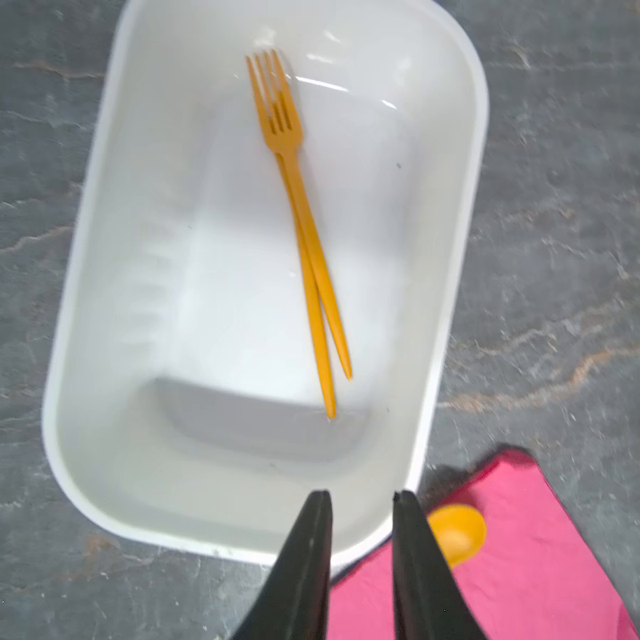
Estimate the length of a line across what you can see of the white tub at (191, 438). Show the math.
Physical size ≈ 16.4 cm
Opposite edges: (76, 232), (453, 302)
Size in pixels = √((453 − 76)² + (302 − 232)²) = 383 px
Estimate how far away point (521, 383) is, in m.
0.231
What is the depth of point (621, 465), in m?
0.236
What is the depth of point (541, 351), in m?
0.232
